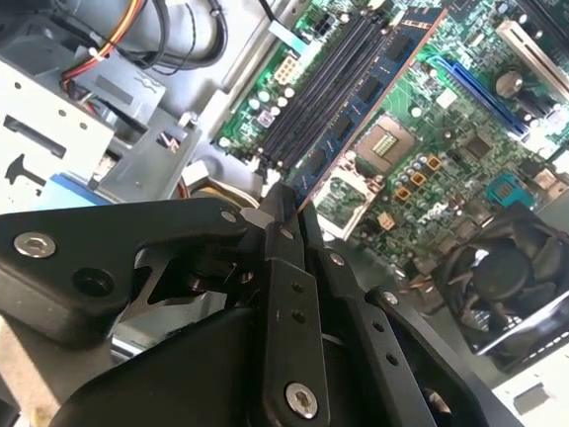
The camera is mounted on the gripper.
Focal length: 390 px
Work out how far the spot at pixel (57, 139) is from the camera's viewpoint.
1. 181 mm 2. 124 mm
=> 1.
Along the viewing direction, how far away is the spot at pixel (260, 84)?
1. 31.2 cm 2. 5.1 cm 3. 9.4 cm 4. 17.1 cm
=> 1.
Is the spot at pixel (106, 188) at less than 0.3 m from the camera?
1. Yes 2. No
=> 1.
